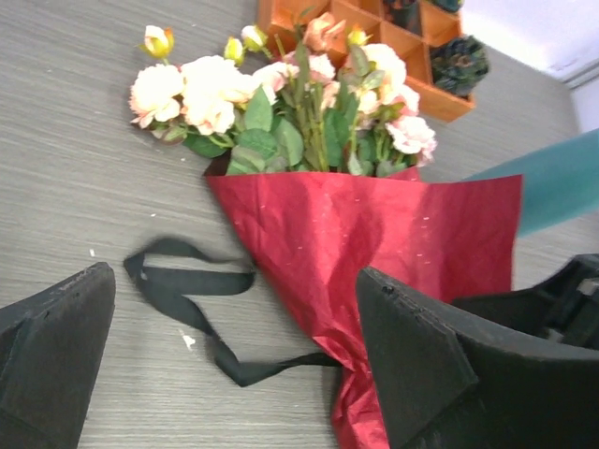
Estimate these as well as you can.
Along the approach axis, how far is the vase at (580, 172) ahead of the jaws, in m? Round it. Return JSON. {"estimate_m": 0.21}
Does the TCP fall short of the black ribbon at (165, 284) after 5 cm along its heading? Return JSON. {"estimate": true}
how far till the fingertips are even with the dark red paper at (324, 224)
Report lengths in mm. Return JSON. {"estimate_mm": 170}
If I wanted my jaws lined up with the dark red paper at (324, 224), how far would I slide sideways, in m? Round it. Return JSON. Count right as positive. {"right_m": 0.08}
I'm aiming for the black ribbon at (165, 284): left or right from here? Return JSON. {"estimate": "left"}
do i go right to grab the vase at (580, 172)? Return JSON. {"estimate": true}
